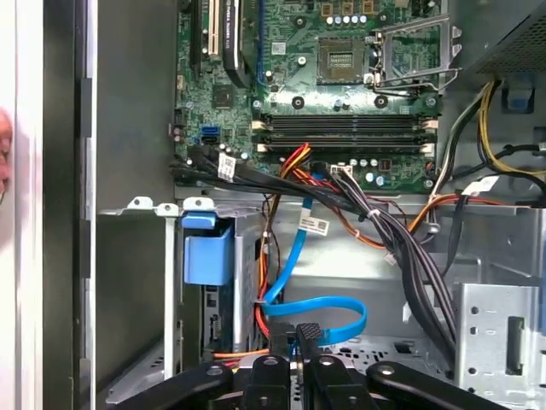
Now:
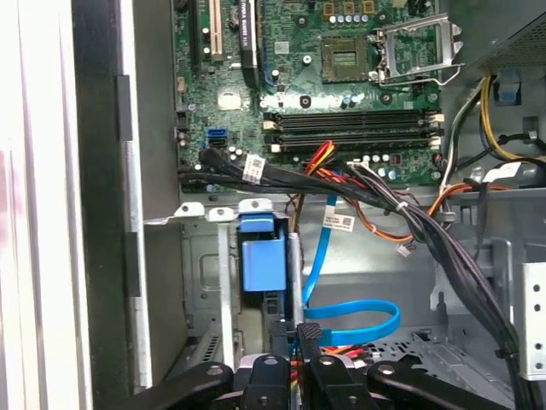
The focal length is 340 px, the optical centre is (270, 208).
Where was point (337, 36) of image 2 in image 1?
[334, 37]
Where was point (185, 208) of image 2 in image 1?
[137, 202]
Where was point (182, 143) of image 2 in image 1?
[177, 138]
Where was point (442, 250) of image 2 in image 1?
[406, 262]
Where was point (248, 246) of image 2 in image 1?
[190, 241]
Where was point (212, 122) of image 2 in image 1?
[208, 120]
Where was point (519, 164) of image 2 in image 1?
[497, 178]
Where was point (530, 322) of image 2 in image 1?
[465, 345]
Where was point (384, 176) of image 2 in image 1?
[371, 181]
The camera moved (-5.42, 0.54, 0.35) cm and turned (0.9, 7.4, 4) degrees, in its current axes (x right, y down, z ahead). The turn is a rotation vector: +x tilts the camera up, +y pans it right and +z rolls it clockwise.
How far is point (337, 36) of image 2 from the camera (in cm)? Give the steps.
Match in image 1: (334, 37)
Lens distortion: small
Corrected for the turn = (334, 37) rotated by (-0.9, -7.4, -4) degrees = (278, 43)
Disparity in x = 278 - 337 = -59 px
Pixels from centre = 278 - 270 = 8 px
Depth = (focal length · move right - pixels from centre · move ahead) / disparity = (340 · (-5.42) - 8 · 0.35) / (-59) = (-1842.8 - 2.8) / (-59) = -1845.6 / (-59) = 31.3 cm
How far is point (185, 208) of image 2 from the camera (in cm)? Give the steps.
Match in image 1: (137, 202)
Lens distortion: small
Corrected for the turn = (137, 202) rotated by (-0.9, -7.4, -4) degrees = (83, 219)
Disparity in x = 83 - 185 = -102 px
Pixels from centre = 83 - 270 = -187 px
Depth = (focal length · move right - pixels from centre · move ahead) / disparity = (340 · (-5.42) - (-187) · 0.35) / (-102) = (-1842.8 - (-65.45)) / (-102) = -1777.35 / (-102) = 17.4 cm
